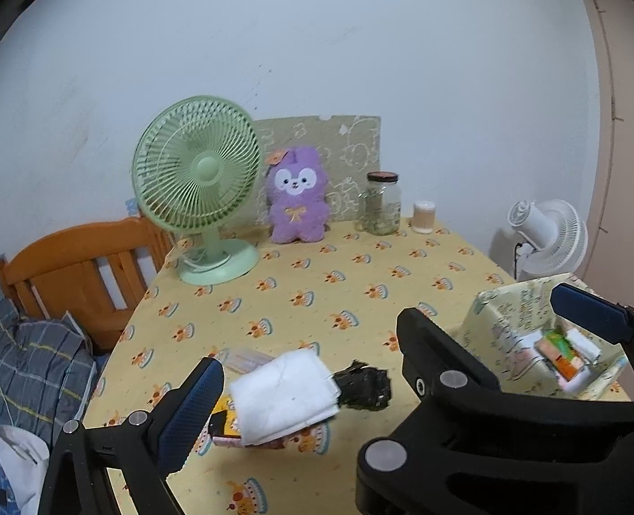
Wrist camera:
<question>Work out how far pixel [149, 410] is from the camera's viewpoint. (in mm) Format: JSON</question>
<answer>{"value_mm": 240}</answer>
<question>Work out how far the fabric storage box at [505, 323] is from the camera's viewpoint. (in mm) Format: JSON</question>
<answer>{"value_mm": 197}</answer>
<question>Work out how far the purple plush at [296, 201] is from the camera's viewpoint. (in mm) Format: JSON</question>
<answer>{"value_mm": 589}</answer>
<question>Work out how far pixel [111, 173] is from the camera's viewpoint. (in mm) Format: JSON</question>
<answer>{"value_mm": 569}</answer>
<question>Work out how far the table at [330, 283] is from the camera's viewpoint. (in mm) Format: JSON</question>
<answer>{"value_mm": 465}</answer>
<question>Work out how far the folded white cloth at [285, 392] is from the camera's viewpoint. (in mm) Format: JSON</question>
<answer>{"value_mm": 210}</answer>
